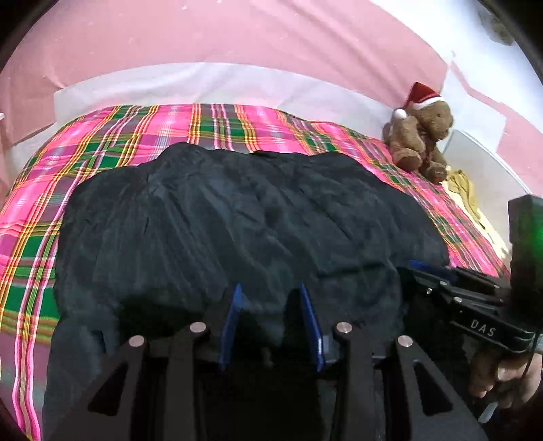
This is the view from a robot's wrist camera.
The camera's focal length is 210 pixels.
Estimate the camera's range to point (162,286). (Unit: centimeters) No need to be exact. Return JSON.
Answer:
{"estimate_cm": 11}
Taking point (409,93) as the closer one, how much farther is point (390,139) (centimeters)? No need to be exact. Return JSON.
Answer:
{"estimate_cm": 19}
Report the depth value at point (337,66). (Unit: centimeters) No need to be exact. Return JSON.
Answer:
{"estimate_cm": 55}
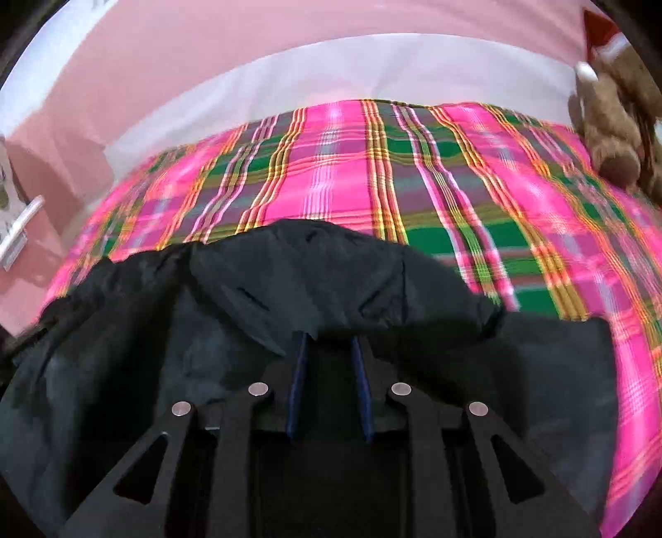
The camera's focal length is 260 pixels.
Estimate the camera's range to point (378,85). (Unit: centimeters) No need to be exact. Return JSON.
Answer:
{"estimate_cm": 41}
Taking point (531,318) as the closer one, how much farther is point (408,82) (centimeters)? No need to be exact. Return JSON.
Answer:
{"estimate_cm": 30}
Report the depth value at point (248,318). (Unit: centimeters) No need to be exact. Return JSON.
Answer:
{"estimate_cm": 13}
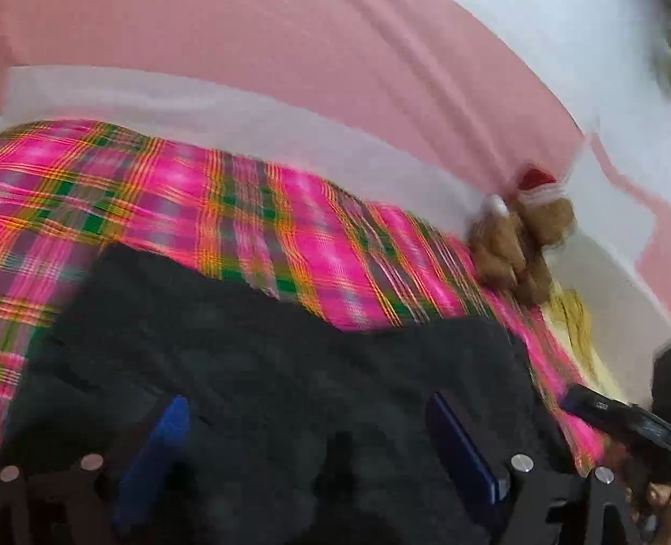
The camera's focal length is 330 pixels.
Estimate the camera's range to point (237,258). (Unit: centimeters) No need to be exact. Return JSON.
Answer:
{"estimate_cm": 43}
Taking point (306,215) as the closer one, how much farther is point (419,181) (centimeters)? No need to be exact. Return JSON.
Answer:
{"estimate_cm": 27}
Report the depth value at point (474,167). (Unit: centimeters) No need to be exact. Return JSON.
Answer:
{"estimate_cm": 89}
